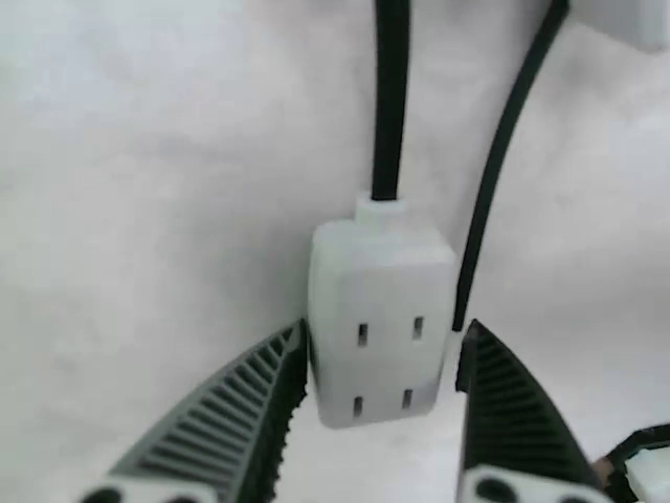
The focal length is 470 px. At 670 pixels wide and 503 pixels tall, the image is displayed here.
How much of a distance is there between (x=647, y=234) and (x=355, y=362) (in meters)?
0.097

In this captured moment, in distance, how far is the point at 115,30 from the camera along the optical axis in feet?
0.277

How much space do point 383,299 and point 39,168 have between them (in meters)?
0.077

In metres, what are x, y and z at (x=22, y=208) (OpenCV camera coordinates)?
(-0.066, -0.009, 0.100)

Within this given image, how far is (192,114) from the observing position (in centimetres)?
9.5

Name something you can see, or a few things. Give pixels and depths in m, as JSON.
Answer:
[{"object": "white outlet block", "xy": [377, 308], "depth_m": 0.108}, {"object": "table", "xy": [127, 157], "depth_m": 0.098}]

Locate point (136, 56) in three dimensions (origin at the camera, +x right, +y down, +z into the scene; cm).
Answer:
(-3.7, -3.6, 8.7)

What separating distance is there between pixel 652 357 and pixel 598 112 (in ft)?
0.374

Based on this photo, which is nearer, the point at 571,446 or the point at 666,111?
the point at 571,446

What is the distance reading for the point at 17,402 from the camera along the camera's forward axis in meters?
0.131

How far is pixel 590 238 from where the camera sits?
0.448ft

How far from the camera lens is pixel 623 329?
16.5 centimetres

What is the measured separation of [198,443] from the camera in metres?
0.085

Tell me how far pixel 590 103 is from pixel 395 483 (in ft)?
0.524

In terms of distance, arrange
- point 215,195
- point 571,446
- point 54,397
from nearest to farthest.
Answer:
1. point 571,446
2. point 215,195
3. point 54,397

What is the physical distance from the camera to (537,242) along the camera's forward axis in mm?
134

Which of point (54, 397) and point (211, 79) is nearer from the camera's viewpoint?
point (211, 79)

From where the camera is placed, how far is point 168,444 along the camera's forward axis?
0.084 m
